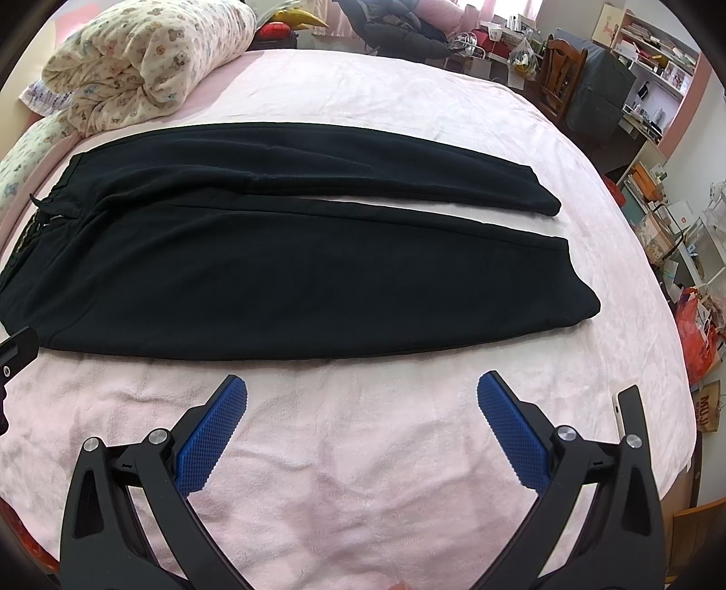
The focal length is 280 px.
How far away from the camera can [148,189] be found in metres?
0.265

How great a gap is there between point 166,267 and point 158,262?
0.015 metres

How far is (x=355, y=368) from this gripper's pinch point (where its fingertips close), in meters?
0.097

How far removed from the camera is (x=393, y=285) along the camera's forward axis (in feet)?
0.864

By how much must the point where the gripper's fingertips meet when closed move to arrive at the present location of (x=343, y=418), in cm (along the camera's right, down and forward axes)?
(-1.6, 5.6, 7.2)

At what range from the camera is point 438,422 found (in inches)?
8.16

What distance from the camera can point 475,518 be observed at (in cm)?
16.4

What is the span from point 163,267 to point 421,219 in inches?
11.34

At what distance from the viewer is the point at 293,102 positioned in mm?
465

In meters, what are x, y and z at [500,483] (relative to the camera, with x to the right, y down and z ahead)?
(0.118, 0.160, 0.181)

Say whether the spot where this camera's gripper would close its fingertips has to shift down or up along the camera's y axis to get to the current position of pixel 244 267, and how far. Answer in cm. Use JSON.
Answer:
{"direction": "up", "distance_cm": 6.5}

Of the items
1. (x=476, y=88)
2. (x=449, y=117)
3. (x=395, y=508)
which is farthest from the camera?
(x=476, y=88)

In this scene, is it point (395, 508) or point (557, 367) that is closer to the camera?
point (395, 508)

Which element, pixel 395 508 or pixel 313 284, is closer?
pixel 395 508

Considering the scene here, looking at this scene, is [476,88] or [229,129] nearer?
[229,129]

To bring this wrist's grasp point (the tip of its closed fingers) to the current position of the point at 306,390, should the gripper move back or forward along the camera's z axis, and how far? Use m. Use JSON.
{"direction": "forward", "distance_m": 0.080}

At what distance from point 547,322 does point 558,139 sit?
2.444ft

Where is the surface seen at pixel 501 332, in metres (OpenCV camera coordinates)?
(0.133, 0.034, 0.248)

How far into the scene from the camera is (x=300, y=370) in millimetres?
216

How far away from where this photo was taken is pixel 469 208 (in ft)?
1.159

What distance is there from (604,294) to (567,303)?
131mm

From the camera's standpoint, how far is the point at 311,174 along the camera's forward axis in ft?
1.064

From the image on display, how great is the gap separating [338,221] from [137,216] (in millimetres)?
264

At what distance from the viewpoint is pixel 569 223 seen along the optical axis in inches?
15.44

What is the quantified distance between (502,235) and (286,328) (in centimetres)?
27.6

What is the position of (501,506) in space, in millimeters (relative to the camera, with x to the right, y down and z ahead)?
(119, 180, 170)

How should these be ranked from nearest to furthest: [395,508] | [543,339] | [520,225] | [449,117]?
[395,508]
[543,339]
[520,225]
[449,117]
